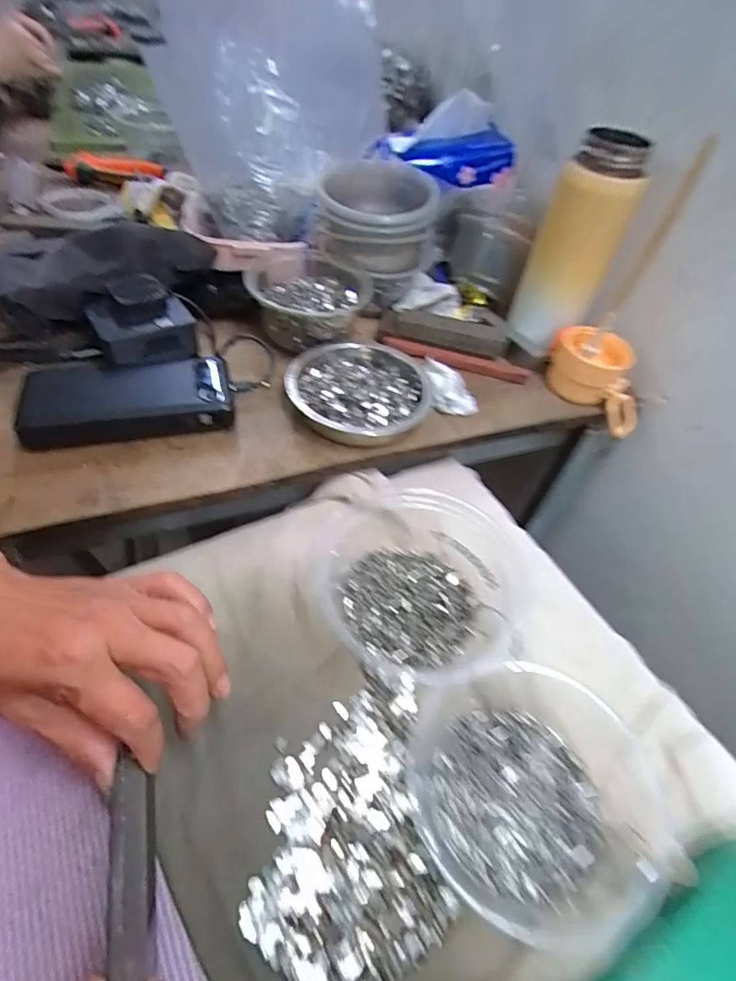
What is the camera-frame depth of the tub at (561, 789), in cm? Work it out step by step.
Edges: (479, 668), (599, 942)
Actual size across the view ≈ 16.3 cm
Size in pixels = √((599 - 479)² + (942 - 668)²) = 299 px
Focal length ≈ 490 px
Depth = focal length · actual size / size in pixels = 490 · 16.3 / 299 = 26.7 cm
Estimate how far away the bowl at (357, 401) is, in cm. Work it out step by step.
Edges: (285, 394), (432, 394)
Actual size across the view ≈ 12.8 cm
Size in pixels = 432 - 285 = 147 px
Depth = focal length · actual size / size in pixels = 490 · 12.8 / 147 = 42.7 cm
